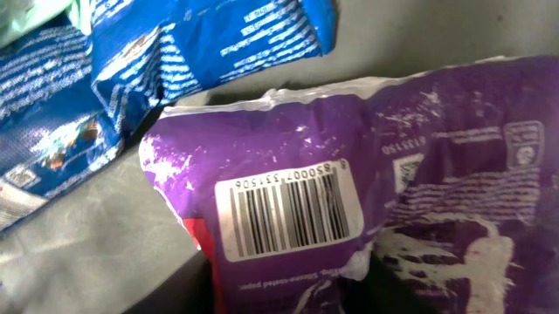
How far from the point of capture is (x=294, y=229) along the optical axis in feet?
0.21

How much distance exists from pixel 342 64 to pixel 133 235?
117 mm

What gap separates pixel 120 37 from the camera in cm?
8.0

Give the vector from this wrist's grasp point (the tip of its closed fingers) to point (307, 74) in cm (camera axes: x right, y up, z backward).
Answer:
(1.2, 6.7, -2.0)

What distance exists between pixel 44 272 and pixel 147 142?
0.348ft

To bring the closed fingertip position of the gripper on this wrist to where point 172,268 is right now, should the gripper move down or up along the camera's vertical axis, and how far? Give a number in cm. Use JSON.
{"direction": "down", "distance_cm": 1.8}

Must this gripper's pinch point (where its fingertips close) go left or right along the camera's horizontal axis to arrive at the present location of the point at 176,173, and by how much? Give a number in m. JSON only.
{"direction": "left", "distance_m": 0.024}

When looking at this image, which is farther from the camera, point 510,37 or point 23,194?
point 510,37

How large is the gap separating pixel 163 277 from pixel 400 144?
0.395 feet

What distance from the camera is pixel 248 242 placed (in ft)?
0.21

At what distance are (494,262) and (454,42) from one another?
88mm

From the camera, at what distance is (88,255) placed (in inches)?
4.94

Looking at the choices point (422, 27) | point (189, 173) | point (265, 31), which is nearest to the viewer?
point (189, 173)

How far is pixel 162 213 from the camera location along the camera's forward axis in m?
0.12

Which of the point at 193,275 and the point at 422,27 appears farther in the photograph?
the point at 422,27

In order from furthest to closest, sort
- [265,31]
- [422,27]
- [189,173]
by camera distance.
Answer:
1. [422,27]
2. [265,31]
3. [189,173]

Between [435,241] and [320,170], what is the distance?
0.04 meters

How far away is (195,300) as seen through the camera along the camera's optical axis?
0.07 m

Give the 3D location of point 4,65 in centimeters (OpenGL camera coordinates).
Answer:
(-8.6, 2.8, -8.7)

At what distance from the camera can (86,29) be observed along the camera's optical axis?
8.9cm

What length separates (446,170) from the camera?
0.07 m

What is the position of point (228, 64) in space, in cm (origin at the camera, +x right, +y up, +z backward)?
(-1.7, 3.0, -9.0)

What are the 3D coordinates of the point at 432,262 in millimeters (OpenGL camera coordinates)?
(43, -30, -79)

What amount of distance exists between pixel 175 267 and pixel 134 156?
0.06 m

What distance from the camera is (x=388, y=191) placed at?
6.8cm

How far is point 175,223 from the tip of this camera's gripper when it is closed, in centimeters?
5.6
